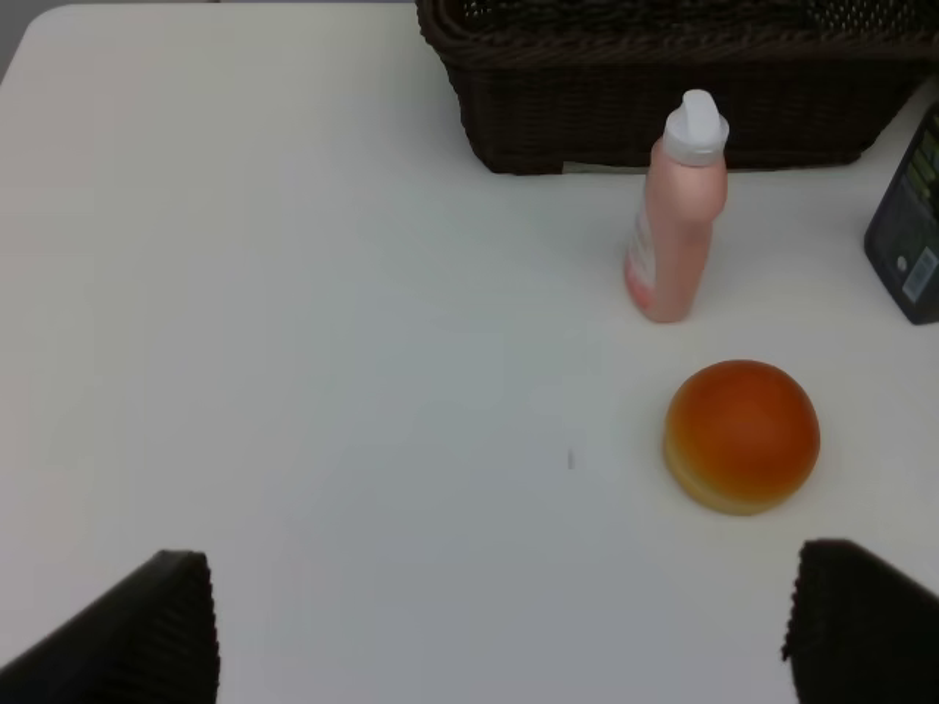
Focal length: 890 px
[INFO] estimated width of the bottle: 3.6 centimeters
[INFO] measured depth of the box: 46.2 centimeters
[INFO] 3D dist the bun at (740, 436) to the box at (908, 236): 16.4 centimeters
